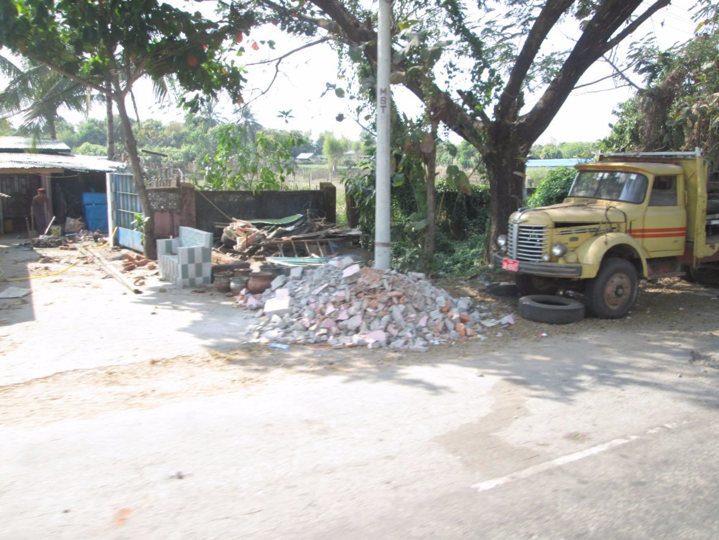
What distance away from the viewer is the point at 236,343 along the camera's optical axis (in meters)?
7.97

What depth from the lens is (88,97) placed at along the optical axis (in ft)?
71.7

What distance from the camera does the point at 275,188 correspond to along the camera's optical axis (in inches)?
721

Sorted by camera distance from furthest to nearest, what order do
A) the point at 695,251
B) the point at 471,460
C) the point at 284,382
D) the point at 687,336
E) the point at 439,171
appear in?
1. the point at 439,171
2. the point at 695,251
3. the point at 687,336
4. the point at 284,382
5. the point at 471,460

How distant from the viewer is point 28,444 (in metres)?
4.70

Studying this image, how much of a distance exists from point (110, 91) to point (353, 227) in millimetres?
7748

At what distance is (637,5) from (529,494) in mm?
10079

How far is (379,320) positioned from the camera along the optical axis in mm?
8283

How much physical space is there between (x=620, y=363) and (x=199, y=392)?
4.80 meters

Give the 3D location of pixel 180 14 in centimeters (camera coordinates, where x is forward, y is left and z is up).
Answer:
(1238, 373, 530)

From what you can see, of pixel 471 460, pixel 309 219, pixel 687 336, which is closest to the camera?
pixel 471 460

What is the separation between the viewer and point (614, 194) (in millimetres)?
9853

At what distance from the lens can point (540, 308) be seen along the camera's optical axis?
8.86 meters

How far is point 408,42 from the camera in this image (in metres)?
10.3

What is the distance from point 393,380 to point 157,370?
2713mm

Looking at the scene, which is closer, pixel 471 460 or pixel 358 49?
pixel 471 460

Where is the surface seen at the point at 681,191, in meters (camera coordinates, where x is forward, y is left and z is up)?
(9.93, -5.28, 1.28)

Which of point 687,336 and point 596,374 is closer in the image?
point 596,374

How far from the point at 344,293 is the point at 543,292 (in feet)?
12.0

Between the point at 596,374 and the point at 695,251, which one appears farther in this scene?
the point at 695,251

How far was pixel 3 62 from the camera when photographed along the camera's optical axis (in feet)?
66.3

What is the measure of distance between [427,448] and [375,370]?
2.22 metres

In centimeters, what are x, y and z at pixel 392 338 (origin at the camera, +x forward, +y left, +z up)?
(803, -44, -91)
